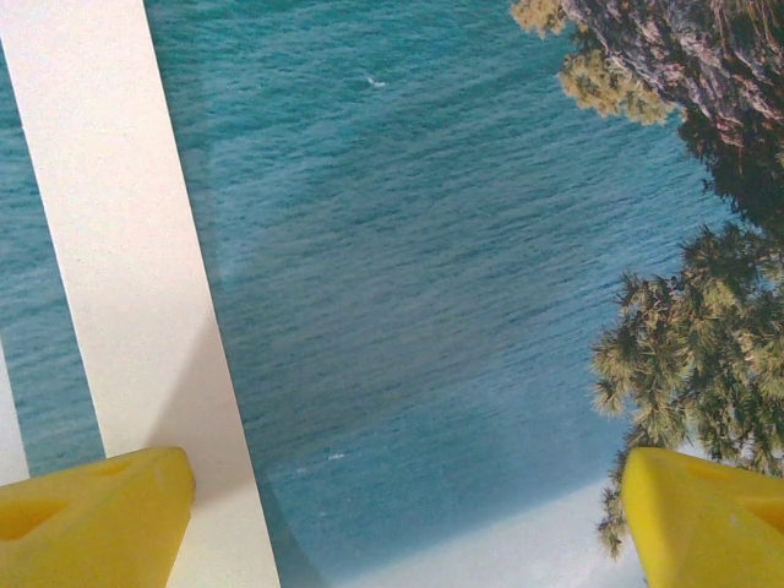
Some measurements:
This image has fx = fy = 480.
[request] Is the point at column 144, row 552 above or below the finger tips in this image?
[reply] below
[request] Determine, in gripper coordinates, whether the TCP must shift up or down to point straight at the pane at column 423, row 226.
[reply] up
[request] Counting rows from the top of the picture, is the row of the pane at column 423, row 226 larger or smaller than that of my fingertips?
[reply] smaller
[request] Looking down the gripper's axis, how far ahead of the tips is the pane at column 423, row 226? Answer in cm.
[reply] 4.3 cm
